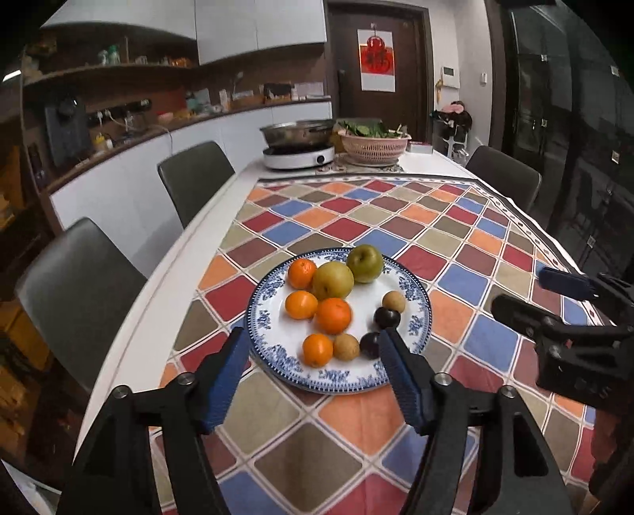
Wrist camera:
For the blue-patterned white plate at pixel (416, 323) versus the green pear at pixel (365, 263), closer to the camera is the blue-patterned white plate.
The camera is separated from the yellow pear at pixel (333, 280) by 272 millimeters.
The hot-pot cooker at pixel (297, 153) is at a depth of 698 millimeters.
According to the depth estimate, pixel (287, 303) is 265 millimeters from the camera.
